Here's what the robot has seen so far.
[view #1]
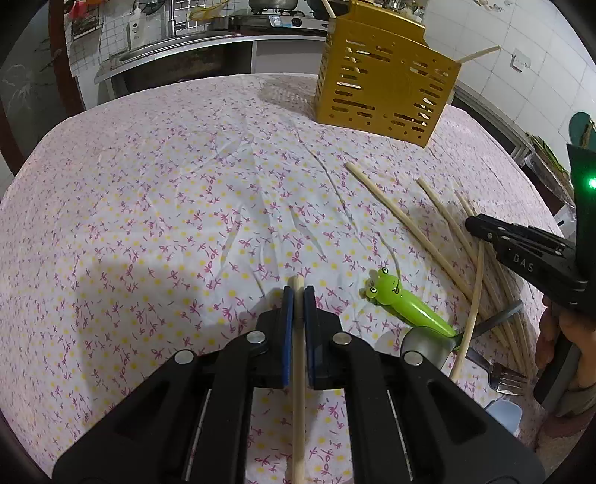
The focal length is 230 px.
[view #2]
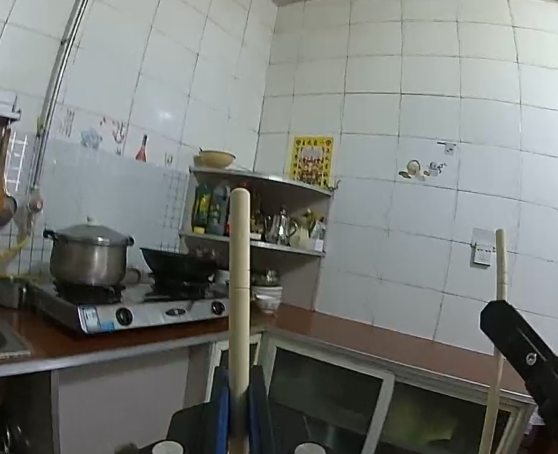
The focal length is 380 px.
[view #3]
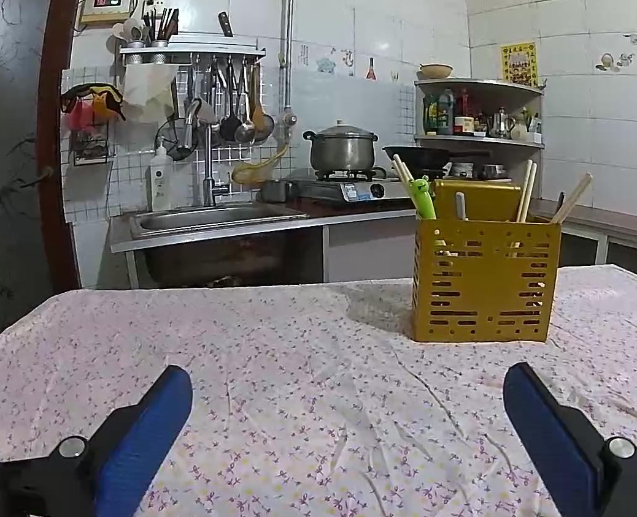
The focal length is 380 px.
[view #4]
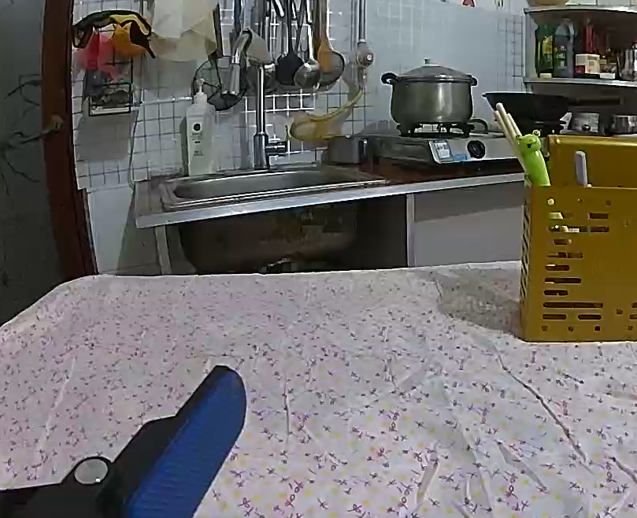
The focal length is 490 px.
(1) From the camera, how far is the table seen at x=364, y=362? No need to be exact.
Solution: 0.36 meters
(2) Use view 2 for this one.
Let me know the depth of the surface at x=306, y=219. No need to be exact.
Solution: 1.97 meters
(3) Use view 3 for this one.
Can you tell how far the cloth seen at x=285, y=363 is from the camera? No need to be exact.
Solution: 0.34 meters
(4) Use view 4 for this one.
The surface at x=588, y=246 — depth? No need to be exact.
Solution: 0.33 meters
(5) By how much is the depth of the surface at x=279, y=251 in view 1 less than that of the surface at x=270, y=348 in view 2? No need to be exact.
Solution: 1.30 meters
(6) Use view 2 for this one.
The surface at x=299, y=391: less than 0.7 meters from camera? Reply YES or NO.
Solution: NO
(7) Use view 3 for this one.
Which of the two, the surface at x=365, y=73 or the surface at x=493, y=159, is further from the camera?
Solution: The surface at x=493, y=159
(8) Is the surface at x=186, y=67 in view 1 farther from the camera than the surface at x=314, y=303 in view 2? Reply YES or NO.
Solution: NO
